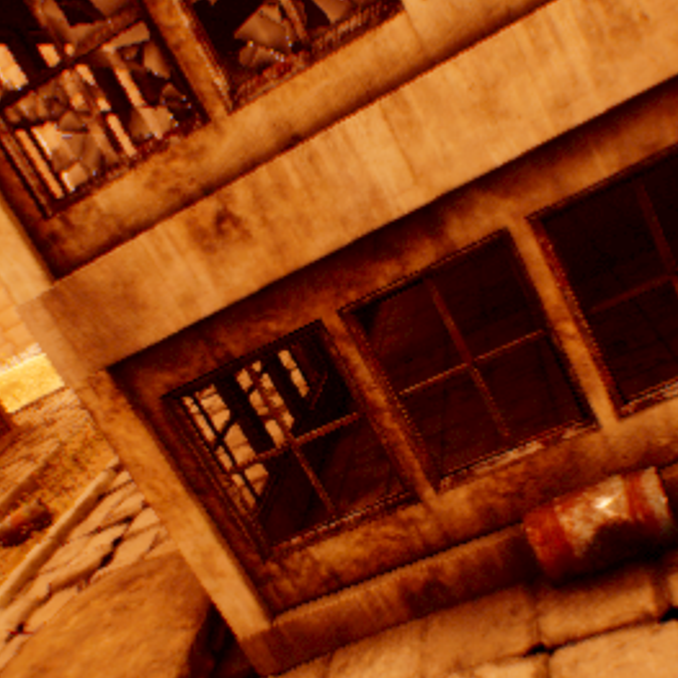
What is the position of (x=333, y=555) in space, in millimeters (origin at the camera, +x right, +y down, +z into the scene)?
(-40, 1694, 6275)

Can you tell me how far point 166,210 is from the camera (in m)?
5.61

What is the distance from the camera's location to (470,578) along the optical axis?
6038 mm

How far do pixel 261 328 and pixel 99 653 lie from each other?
11.8ft

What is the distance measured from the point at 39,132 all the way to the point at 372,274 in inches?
2019

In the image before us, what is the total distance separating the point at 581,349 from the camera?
18.1 feet

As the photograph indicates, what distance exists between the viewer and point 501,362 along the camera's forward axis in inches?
362

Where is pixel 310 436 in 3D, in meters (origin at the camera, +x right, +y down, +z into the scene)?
(-0.21, 0.75, 6.08)

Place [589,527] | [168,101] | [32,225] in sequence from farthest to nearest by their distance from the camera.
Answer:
[168,101], [32,225], [589,527]

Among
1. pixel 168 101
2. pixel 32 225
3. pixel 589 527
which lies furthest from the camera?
pixel 168 101

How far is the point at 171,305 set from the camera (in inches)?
224

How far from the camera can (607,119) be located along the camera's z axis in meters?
5.07

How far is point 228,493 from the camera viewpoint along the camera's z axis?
6.29m

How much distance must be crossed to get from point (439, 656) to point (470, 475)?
1.29 meters

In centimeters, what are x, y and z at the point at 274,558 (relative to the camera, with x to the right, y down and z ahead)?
(-51, 174, 637)

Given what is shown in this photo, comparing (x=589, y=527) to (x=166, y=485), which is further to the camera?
(x=166, y=485)

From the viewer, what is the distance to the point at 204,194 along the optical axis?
218 inches

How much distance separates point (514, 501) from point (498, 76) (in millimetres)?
2910

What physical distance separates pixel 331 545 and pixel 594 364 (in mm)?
2372

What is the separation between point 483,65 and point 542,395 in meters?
3.73

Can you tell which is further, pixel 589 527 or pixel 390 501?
pixel 390 501

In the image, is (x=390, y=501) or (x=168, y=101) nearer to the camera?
(x=390, y=501)

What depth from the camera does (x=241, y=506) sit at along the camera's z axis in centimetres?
631
